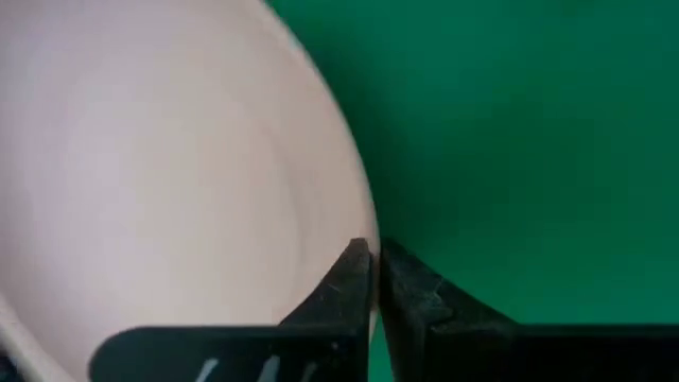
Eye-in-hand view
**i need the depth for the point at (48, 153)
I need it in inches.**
6.1 in.

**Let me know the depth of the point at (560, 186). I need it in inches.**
4.5 in.

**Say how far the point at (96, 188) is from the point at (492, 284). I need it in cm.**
17.8 cm.

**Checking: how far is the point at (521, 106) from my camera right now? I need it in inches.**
4.6 in.

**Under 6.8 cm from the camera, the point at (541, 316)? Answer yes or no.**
No.

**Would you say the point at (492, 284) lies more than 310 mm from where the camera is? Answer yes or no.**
No.

